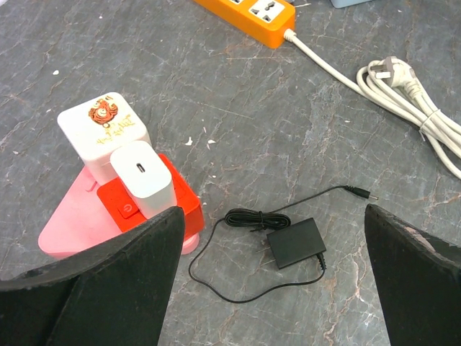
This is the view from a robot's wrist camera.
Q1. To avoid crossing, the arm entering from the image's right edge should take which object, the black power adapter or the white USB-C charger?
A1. the black power adapter

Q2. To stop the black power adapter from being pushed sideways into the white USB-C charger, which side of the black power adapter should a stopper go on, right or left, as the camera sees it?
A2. left

